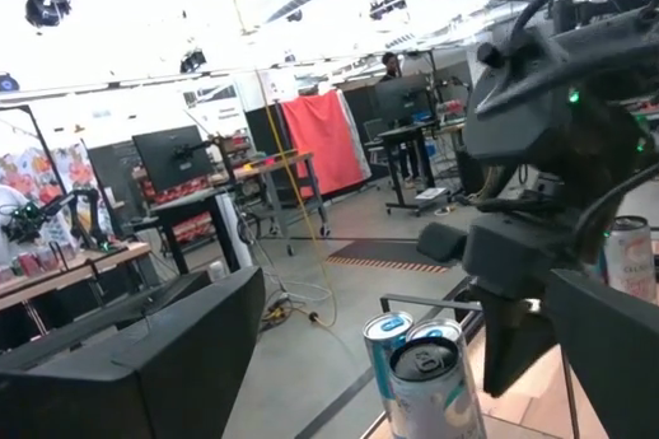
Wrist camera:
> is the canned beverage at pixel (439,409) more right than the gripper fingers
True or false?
True
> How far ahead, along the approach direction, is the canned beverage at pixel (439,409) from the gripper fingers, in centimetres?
19 cm ahead.
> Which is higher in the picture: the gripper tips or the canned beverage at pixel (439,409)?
The gripper tips are higher in the picture.
